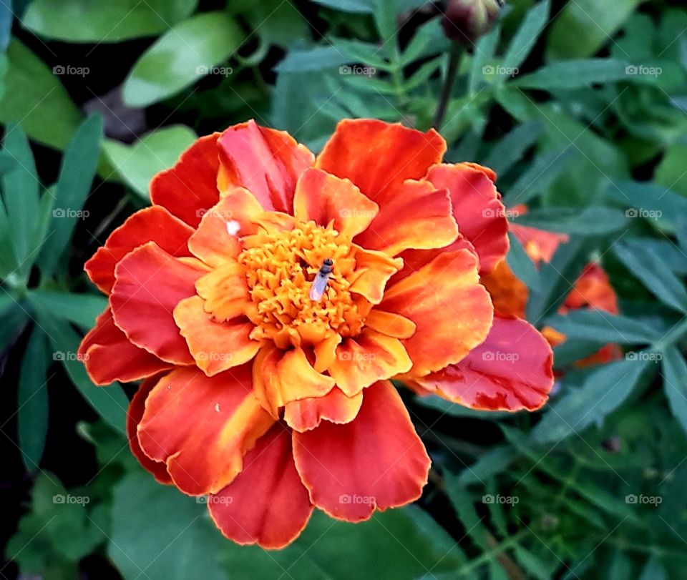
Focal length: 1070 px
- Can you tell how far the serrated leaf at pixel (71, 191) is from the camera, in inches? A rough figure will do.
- 6 in.
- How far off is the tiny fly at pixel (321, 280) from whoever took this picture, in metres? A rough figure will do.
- 0.12 m.
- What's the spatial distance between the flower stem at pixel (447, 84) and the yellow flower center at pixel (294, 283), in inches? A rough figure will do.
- 2 in.
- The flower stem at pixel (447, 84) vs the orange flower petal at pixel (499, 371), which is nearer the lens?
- The orange flower petal.
